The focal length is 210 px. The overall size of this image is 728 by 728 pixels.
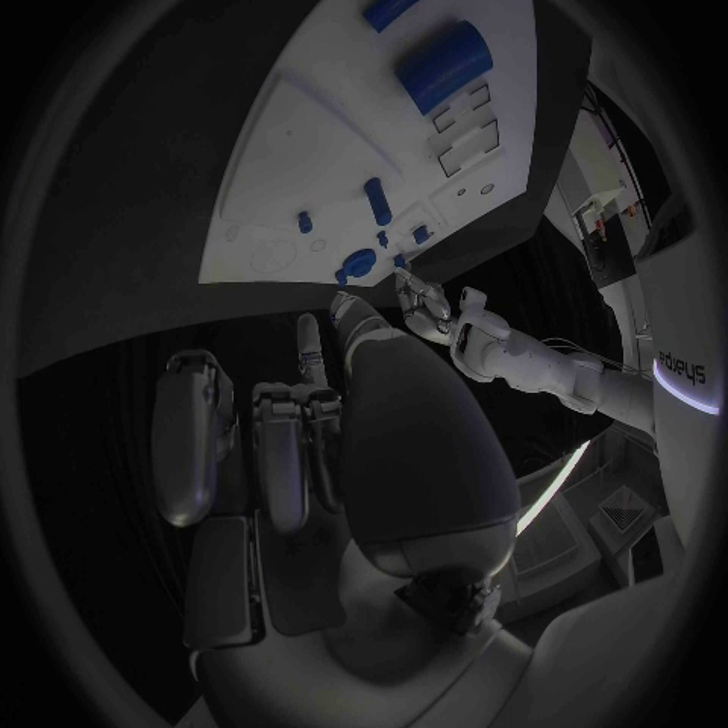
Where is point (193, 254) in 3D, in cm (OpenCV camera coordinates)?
(-18.7, -9.9, 17.4)

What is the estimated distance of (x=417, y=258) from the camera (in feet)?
1.46

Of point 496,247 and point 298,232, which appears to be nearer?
point 298,232

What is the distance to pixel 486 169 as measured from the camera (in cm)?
18.7

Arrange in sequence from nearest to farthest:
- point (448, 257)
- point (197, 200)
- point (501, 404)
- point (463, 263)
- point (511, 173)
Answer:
point (197, 200) < point (511, 173) < point (448, 257) < point (463, 263) < point (501, 404)

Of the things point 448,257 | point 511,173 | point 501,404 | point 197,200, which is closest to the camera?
point 197,200

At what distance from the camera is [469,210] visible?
0.28 m

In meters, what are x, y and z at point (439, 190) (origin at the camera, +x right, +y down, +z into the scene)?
(0.108, -0.185, 0.224)

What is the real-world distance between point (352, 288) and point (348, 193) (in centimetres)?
30.8

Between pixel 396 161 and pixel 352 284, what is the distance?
0.929ft

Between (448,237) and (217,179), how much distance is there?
16.22 inches

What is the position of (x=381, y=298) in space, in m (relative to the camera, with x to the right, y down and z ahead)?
(0.076, -0.171, 0.662)

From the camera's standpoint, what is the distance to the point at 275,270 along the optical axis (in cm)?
27.3

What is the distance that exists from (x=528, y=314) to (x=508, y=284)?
194 mm

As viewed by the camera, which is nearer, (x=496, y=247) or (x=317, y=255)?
(x=317, y=255)

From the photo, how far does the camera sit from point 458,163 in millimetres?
162

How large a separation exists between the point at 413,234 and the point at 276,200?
23.2cm

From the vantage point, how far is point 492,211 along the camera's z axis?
0.31 m

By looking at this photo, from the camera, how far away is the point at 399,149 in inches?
6.11

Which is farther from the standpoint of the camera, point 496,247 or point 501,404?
point 501,404

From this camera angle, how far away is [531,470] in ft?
3.40

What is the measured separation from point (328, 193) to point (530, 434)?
4.890ft

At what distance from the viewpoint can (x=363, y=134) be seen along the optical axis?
5.11 inches
